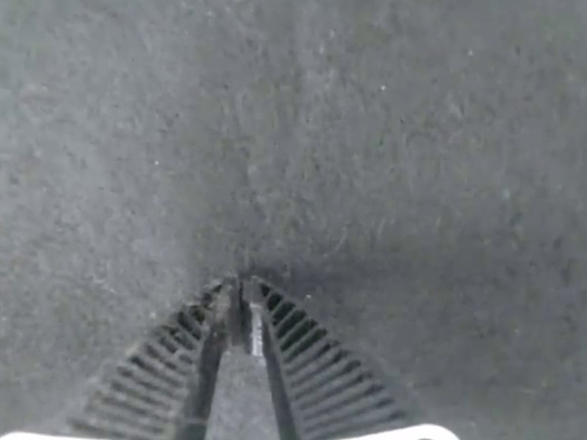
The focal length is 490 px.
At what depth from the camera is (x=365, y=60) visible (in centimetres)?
11.3

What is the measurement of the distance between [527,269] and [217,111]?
0.084m

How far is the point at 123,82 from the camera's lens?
0.376ft

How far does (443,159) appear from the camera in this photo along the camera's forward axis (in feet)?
0.384

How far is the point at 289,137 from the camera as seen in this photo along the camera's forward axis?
117 millimetres

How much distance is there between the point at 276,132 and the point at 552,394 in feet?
0.318

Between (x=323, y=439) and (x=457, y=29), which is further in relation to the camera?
(x=457, y=29)

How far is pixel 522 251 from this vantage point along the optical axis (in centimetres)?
12.1

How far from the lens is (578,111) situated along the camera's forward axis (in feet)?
0.374

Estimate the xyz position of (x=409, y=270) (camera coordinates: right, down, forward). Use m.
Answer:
(0.029, 0.013, 0.123)

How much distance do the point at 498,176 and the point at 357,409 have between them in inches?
2.58

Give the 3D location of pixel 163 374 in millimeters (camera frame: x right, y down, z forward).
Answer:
(-24, 28, 89)

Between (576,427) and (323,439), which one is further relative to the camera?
(576,427)

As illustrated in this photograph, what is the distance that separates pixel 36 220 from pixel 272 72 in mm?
69

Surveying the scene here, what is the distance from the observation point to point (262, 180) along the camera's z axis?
0.390ft

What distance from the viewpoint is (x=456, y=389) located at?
0.129 metres

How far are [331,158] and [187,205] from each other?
0.037m

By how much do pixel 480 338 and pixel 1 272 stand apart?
4.87 inches

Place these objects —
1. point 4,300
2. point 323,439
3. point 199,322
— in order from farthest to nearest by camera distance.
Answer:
point 4,300
point 199,322
point 323,439

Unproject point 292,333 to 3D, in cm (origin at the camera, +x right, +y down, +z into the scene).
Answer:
(0.0, 2.3, 10.1)

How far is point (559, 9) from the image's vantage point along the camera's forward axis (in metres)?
0.110

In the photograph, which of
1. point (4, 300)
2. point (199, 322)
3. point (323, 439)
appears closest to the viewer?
point (323, 439)

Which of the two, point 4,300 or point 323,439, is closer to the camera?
point 323,439
